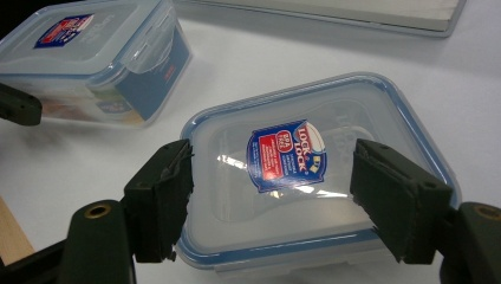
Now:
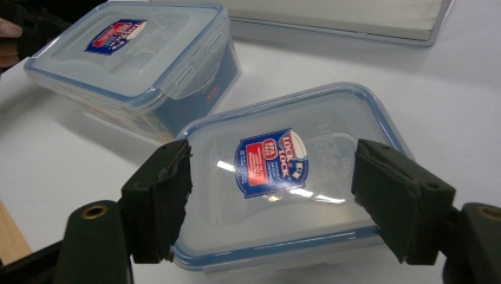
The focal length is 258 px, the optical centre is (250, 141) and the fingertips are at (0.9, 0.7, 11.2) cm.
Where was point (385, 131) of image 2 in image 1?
[409, 125]
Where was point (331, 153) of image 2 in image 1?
[350, 146]
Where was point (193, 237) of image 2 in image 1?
[203, 234]
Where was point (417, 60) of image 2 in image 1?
[433, 52]
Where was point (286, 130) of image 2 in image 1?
[301, 122]
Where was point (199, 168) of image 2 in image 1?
[207, 162]
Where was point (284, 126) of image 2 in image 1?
[298, 117]
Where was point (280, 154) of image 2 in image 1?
[296, 147]
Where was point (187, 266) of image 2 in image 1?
[198, 265]
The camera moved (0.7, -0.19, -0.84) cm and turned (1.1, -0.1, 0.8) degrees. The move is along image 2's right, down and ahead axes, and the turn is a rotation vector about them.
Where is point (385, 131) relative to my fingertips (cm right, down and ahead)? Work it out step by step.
Same point in image 1: (409, 125)
Lens distortion: small
With the camera's turn undone = (409, 125) rotated by (-1.1, 0.1, -0.8) degrees = (409, 128)
Parallax in x = 409 - 385 = 24 px
Pixels from centre = 409 - 250 = 159 px
Depth = (focal length · move right - pixels from centre · move ahead) / parallax = (258 · 0.7 - 159 · (-0.84)) / 24 = (180.6 - (-133.56)) / 24 = 314.16 / 24 = 13.1 cm
Right of the camera = (x - centre x) · depth / focal length = (385 - 250) · 13.1 / 258 = 6.9 cm
Down from the camera = (y - centre y) · depth / focal length = (131 - 141) · 13.1 / 258 = -0.5 cm
From the fingertips = (right, down, depth) - fingertips = (6.9, -0.5, 13.1) - (0.9, 0.7, 11.2) = (6.0, -1.2, 1.9) cm
Between the fingers? no
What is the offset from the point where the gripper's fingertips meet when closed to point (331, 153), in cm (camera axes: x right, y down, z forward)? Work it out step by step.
Same point in image 1: (350, 146)
Lens distortion: small
With the camera's turn undone = (350, 146) rotated by (-1.1, 0.1, -0.8) degrees = (351, 150)
Parallax in x = 351 - 331 = 20 px
Pixels from centre = 351 - 250 = 101 px
Depth = (focal length · move right - pixels from centre · move ahead) / parallax = (258 · 0.7 - 101 · (-0.84)) / 20 = (180.6 - (-84.84)) / 20 = 265.44 / 20 = 13.3 cm
Right of the camera = (x - centre x) · depth / focal length = (331 - 250) · 13.3 / 258 = 4.2 cm
Down from the camera = (y - centre y) · depth / focal length = (153 - 141) · 13.3 / 258 = 0.6 cm
From the fingertips = (right, down, depth) - fingertips = (4.2, 0.6, 13.3) - (0.9, 0.7, 11.2) = (3.3, -0.1, 2.1) cm
Between the fingers? no
